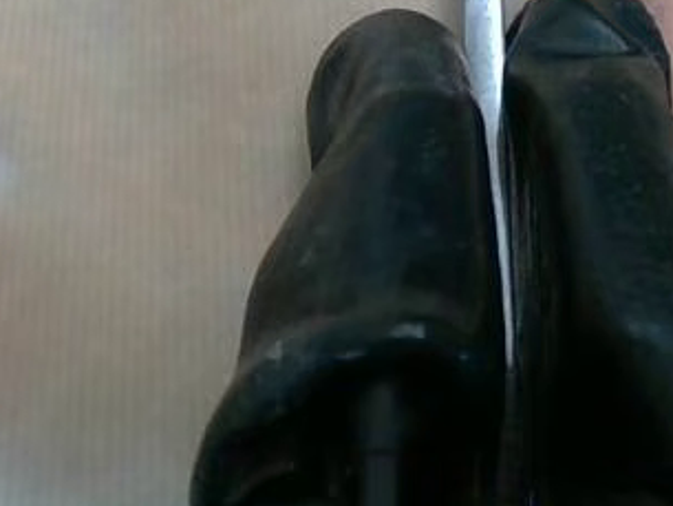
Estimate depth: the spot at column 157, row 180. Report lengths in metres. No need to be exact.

0.11 metres

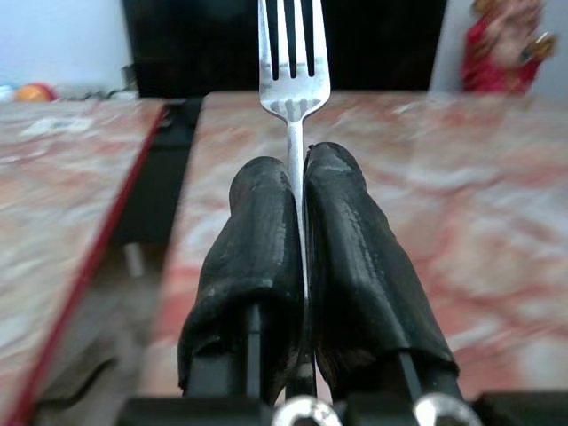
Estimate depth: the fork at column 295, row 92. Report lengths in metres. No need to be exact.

0.11 metres

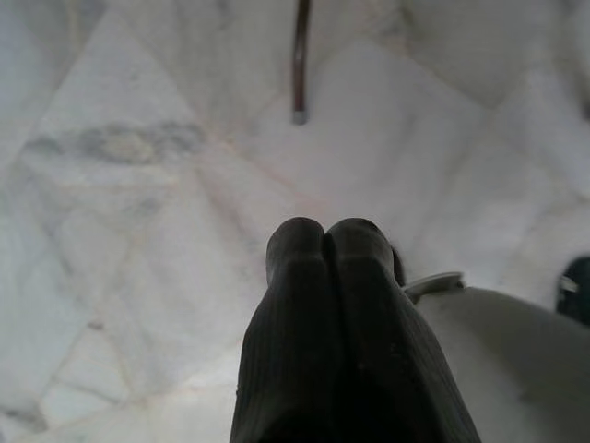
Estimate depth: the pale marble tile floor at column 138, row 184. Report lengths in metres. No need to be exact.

0.67 metres

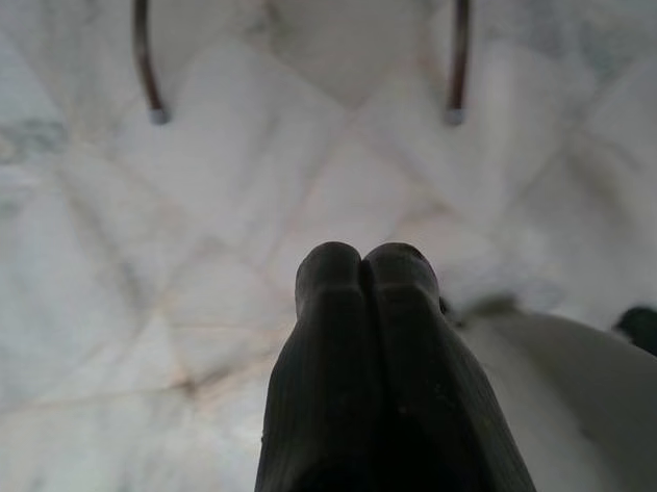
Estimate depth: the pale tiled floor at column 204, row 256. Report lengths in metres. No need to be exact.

0.65 metres

